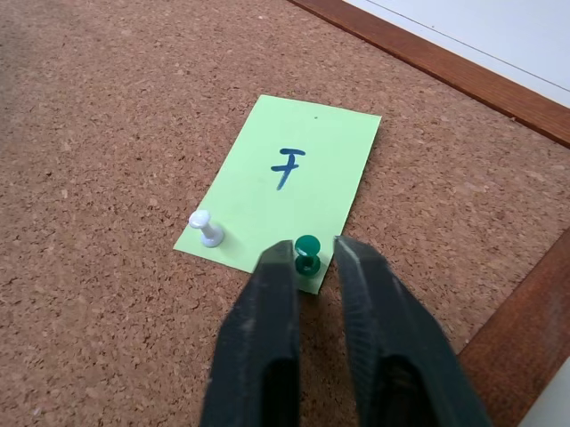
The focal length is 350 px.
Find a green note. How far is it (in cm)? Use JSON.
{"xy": [262, 208], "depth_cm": 12.3}
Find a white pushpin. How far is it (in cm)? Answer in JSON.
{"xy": [212, 233], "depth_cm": 11.3}
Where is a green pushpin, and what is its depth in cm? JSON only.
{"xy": [307, 246], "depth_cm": 9.7}
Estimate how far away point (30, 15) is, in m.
0.209
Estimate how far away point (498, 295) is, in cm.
10.2
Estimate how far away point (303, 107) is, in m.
0.148
